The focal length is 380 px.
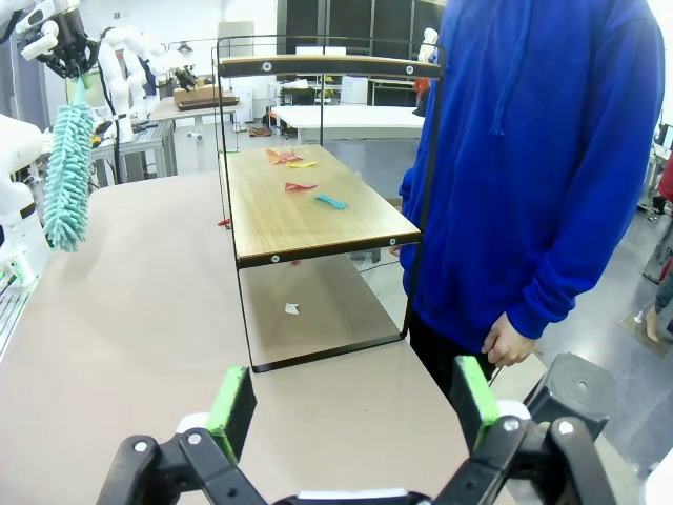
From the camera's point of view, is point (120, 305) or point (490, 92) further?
point (120, 305)

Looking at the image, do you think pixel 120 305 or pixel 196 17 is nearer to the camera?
pixel 120 305

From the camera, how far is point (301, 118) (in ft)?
6.16

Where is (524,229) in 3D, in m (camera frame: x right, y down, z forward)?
(0.240, -0.041, 0.445)

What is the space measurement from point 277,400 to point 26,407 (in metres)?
0.34

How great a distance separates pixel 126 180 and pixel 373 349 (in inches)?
89.89

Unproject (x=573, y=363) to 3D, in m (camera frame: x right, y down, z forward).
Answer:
(0.729, 0.314, 0.980)

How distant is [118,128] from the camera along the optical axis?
1911 millimetres

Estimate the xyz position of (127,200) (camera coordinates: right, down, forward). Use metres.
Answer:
(-0.560, -0.164, 0.896)

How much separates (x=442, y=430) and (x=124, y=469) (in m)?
0.36

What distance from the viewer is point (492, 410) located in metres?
0.10

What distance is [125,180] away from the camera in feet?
7.07

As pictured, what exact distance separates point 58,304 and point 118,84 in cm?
187.2

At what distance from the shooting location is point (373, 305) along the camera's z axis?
56.7 centimetres

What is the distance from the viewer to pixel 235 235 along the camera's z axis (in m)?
0.40

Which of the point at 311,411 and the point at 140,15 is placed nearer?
the point at 311,411

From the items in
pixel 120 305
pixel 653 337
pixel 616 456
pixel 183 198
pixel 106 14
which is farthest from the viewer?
pixel 106 14

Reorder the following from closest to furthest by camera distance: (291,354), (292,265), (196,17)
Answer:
(291,354) < (292,265) < (196,17)

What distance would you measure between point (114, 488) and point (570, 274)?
47.8cm

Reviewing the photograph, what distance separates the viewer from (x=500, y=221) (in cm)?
47.0

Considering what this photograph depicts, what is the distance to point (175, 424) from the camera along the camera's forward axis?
1.194ft

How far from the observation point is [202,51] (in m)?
5.11

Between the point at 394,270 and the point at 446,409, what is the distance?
1.93 meters
